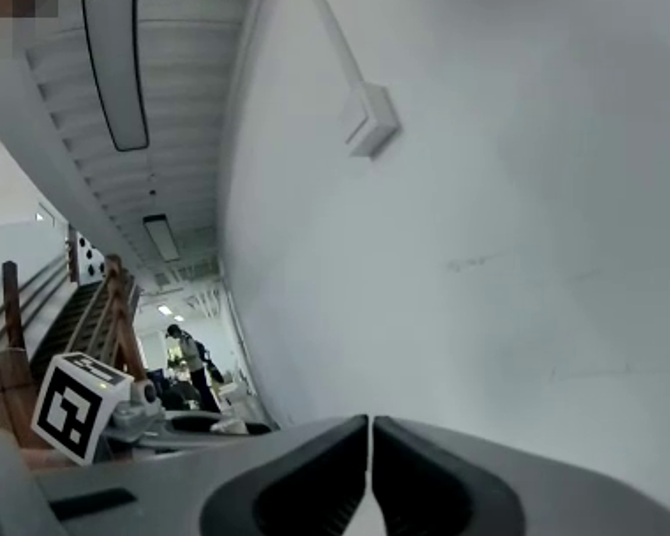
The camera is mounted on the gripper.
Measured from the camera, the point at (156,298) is 4221 millimetres away.
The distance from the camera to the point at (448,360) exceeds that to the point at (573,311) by 164 millimetres.
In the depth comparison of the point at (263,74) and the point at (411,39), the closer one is the point at (411,39).
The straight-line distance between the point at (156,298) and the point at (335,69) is 4924 millimetres.
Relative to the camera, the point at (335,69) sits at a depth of 472 millimetres.
